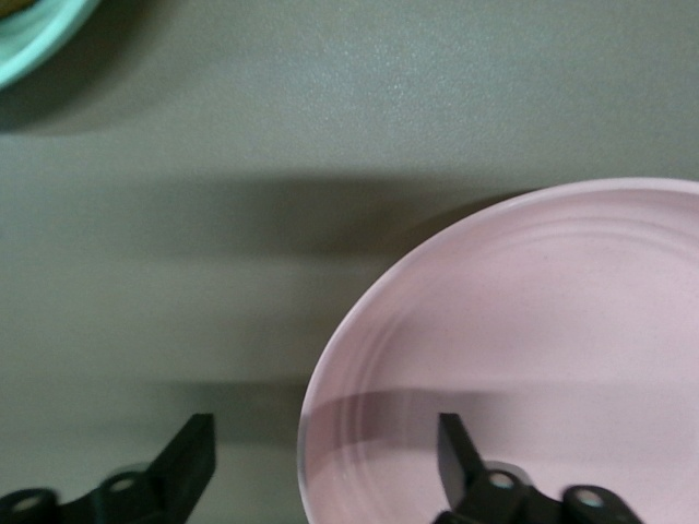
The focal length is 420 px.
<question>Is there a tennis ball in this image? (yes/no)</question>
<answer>No</answer>
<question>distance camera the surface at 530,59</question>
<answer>Approx. 13.0 centimeters</answer>
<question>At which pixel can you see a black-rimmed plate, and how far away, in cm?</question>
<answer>Not found</answer>
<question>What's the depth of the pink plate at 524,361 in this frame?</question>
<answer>Approx. 15.3 centimeters</answer>
